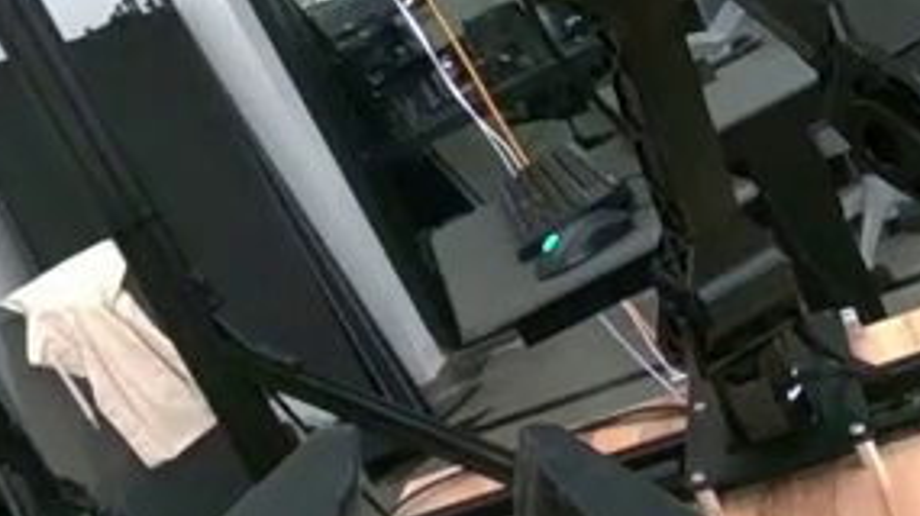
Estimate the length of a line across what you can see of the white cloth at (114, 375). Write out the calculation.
Real size ≈ 43.7 cm
Edges: (52, 268), (164, 460)
Apparent size = √((164 - 52)² + (460 - 268)²) = 222 px
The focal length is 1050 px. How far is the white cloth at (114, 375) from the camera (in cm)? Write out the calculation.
Distance from the camera = focal length · real size / apparent size = 1050 · 43.7 / 222 = 206.7 cm
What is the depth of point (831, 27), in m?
0.414
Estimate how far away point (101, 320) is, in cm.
202.8
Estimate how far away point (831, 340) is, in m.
0.776
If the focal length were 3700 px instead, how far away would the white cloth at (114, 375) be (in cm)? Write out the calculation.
Distance from the camera = focal length · real size / apparent size = 3700 · 43.7 / 222 = 728.3 cm
